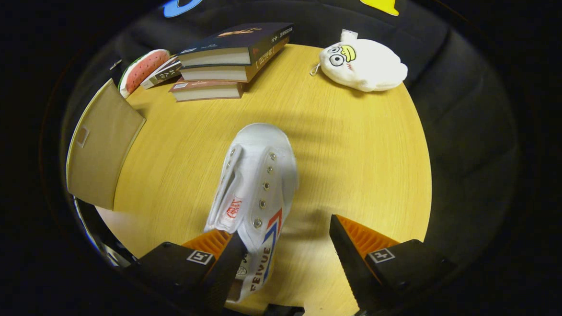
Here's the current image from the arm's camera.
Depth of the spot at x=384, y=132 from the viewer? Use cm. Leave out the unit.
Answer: 23.2
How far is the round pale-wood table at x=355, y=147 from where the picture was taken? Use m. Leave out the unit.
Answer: 0.222
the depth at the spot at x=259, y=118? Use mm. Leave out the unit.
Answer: 253
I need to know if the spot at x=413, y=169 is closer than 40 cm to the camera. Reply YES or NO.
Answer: YES
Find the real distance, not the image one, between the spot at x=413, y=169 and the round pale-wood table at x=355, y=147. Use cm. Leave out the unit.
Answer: 11.9
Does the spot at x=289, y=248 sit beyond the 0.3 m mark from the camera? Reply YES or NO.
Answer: NO
